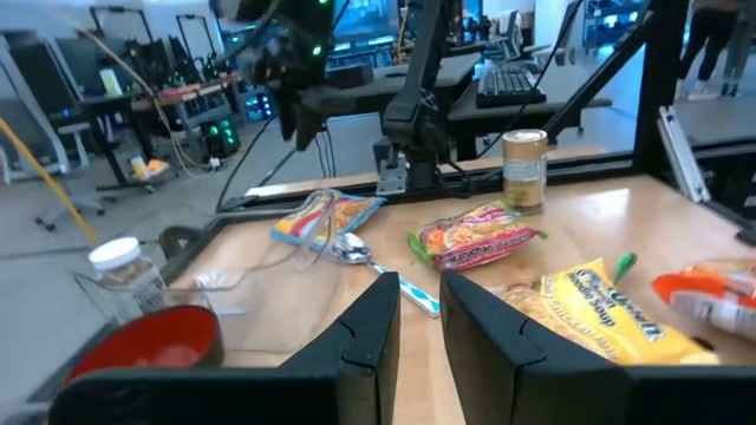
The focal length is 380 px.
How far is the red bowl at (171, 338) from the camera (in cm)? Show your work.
Real size ≈ 11.2 cm
Edge pixels: (93, 348), (220, 333)
Size in the image = √((220 - 93)² + (348 - 333)²) = 128 px
Depth = focal length × real size / size in the image = 380 × 11.2 / 128 = 33.2 cm
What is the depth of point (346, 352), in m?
0.06
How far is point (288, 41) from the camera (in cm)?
44.6
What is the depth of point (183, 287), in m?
0.39
